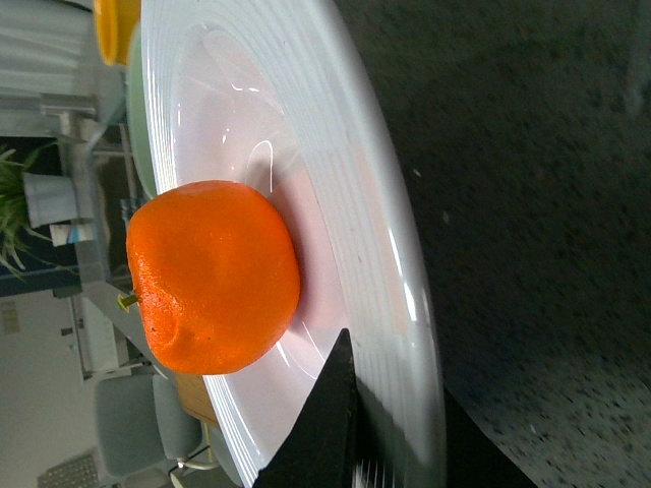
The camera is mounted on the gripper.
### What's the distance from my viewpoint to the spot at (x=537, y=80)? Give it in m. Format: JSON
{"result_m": 0.132}

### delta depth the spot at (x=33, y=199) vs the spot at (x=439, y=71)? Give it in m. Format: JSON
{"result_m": 1.207}

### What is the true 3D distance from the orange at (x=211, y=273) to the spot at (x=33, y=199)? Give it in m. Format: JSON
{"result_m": 1.580}

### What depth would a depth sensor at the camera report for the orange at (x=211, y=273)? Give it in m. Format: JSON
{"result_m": 0.128}

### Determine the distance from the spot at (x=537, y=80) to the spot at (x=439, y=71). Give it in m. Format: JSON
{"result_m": 0.041}

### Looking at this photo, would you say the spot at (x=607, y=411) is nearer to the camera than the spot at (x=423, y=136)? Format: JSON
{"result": true}

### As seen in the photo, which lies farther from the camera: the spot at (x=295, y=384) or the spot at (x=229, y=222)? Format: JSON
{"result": "spot at (x=295, y=384)"}

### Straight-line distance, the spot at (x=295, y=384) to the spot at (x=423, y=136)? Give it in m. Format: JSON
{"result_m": 0.121}

